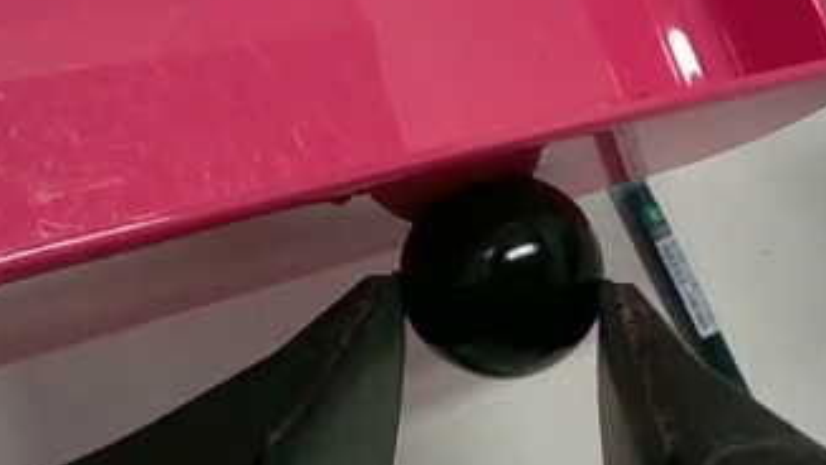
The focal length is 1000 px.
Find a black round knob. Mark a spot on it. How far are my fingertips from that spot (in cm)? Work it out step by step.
Where the fingertips would meet: at (498, 303), depth ≈ 14.9 cm
Black round knob: at (498, 259), depth ≈ 14.0 cm
Ahead = object depth - fingertip depth = 14.0 - 14.9 = -0.9 cm
Right of the fingertips ≈ 0.0 cm
Down from the fingertips ≈ -0.7 cm
Total distance = sqrt(ahead^2 + right^2 + down^2) = sqrt((-0.9)^2 + 0.0^2 + (-0.7)^2) = 1.1 cm
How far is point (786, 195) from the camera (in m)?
0.32
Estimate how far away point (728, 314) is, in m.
0.29
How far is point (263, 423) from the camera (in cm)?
9.0
